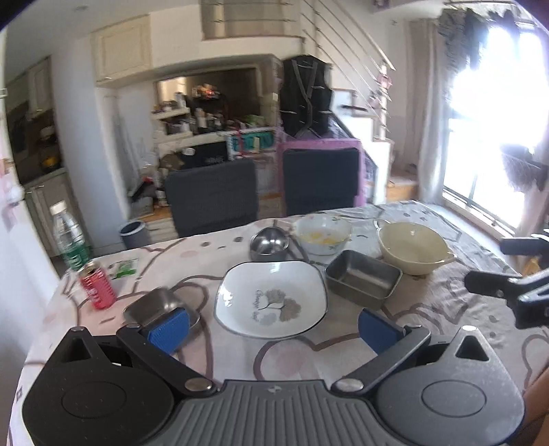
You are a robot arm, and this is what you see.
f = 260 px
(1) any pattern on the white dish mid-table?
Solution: Yes, it has a grey floral design in the middle.
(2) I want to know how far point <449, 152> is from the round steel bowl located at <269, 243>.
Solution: 295.0 centimeters
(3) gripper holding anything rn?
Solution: Nothing, it's empty
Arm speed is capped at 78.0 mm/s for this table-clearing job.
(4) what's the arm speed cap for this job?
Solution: The arm speed is capped at 78.0 mm/s.
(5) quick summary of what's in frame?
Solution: A table with a patterned white cloth holds a white dish, several metal and cream containers, a green bottle and a red can, with chairs and a bright window behind.
